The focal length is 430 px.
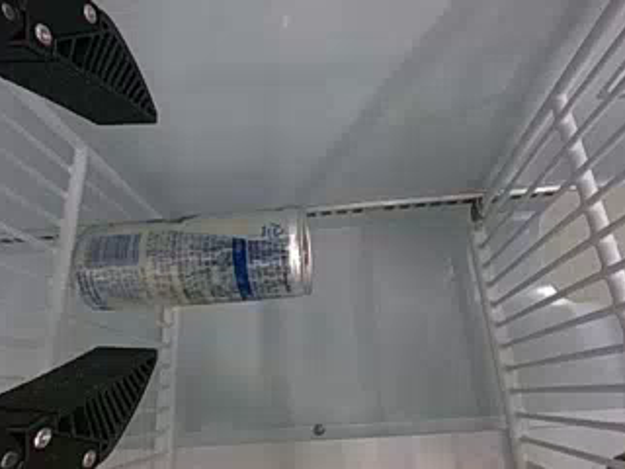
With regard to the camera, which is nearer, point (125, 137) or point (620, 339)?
point (125, 137)

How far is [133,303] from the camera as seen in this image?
24.4 centimetres

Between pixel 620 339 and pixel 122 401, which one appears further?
pixel 620 339

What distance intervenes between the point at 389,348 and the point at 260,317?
12.1 cm

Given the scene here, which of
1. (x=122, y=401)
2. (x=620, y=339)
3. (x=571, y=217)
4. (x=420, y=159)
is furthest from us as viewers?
(x=620, y=339)

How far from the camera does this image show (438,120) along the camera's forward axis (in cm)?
27.0

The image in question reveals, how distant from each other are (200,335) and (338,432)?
15.1 centimetres

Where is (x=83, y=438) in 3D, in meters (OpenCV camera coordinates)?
(-0.066, 0.059, 0.121)

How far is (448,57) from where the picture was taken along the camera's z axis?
0.219m

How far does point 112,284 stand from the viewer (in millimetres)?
236

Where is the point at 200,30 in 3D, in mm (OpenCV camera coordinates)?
(-52, -94, 193)

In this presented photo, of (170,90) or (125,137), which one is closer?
(170,90)

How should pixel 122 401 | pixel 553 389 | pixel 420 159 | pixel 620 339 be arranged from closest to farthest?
1. pixel 122 401
2. pixel 553 389
3. pixel 420 159
4. pixel 620 339

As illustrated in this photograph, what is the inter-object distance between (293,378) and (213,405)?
74 mm

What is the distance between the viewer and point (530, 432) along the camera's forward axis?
0.319 metres

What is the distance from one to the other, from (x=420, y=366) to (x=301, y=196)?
181 mm

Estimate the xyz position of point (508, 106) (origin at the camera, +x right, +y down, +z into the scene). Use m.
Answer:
(0.120, -0.079, 0.260)

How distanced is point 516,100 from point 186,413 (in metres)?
0.353

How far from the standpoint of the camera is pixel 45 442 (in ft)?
0.352

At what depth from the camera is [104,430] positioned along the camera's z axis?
0.426 feet

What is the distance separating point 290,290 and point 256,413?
0.187 m

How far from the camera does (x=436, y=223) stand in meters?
0.408

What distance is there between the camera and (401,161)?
315 millimetres
